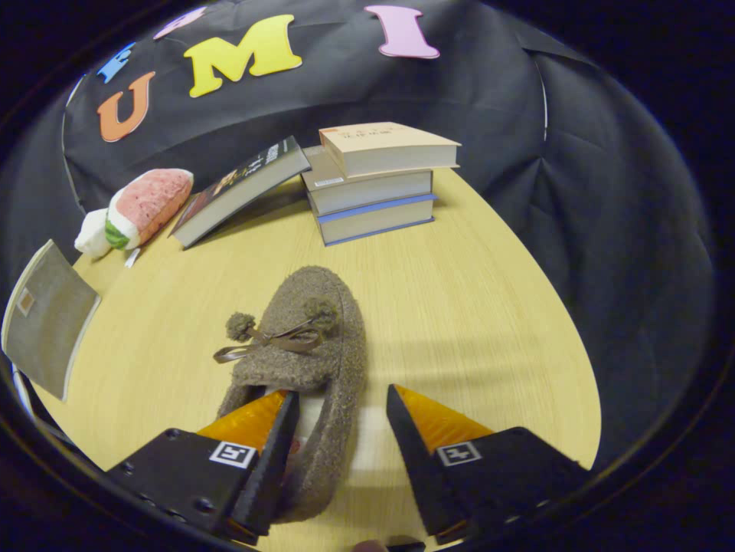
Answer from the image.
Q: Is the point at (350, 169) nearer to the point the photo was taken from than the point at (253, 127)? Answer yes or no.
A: yes
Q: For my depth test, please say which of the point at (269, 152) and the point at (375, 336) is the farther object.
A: the point at (269, 152)
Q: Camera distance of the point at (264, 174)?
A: 30.2cm
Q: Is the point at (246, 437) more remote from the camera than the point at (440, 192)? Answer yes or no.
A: no
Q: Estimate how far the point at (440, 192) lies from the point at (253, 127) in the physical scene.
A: 53.7cm
